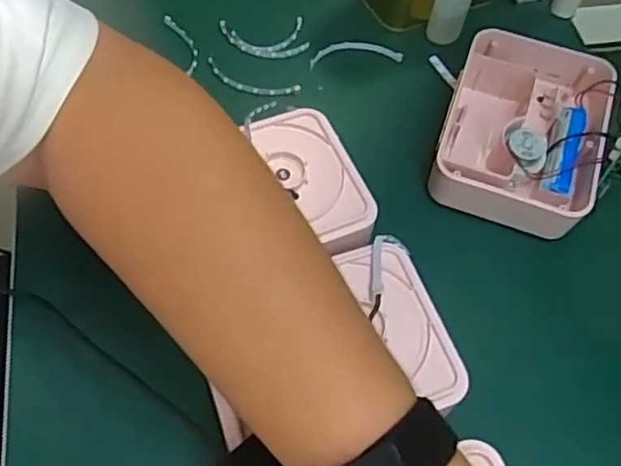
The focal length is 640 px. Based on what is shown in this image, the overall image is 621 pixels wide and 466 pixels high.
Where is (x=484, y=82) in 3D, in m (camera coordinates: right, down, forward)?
(0.125, -0.109, 0.457)

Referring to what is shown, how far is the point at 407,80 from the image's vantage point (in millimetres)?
500

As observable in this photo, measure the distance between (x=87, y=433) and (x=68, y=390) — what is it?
25 millimetres

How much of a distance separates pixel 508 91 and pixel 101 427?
0.343m

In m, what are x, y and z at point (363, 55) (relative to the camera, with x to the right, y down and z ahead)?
(0.042, -0.143, 0.505)

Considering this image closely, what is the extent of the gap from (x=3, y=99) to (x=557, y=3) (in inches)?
17.51

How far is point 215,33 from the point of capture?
0.503 m

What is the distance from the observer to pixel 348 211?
0.383 metres

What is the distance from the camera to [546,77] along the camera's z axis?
46.0 centimetres

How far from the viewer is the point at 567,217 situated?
1.303 feet

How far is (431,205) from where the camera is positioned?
0.442m

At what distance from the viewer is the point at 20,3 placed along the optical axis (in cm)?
28.2

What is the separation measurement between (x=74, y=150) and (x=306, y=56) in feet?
0.783

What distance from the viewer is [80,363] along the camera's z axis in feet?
1.161

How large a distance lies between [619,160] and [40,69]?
0.349 m

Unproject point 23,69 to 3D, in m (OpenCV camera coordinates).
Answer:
(-0.129, -0.074, 0.283)

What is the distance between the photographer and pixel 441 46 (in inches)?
20.38
